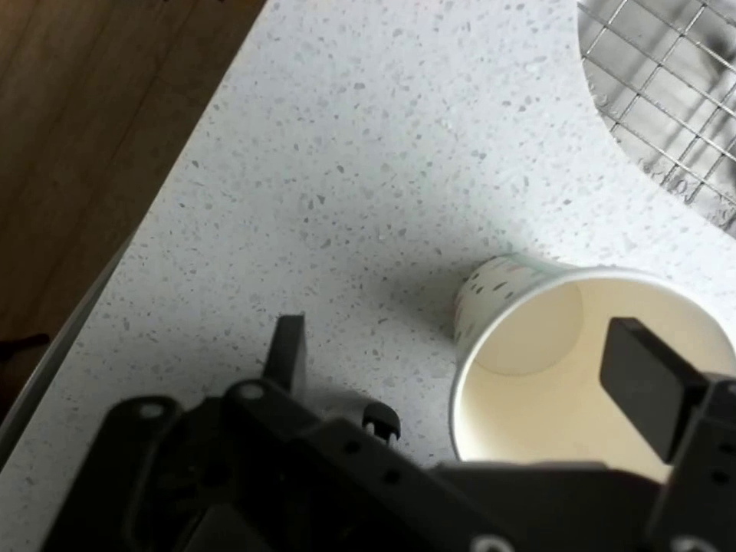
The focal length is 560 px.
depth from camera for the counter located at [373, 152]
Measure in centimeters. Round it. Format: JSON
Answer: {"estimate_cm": 27}
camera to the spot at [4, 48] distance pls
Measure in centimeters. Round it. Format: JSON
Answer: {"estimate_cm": 115}
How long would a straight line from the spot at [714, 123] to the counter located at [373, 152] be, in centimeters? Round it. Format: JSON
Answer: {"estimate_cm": 36}
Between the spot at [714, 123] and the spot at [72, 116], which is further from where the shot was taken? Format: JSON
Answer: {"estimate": "spot at [72, 116]"}
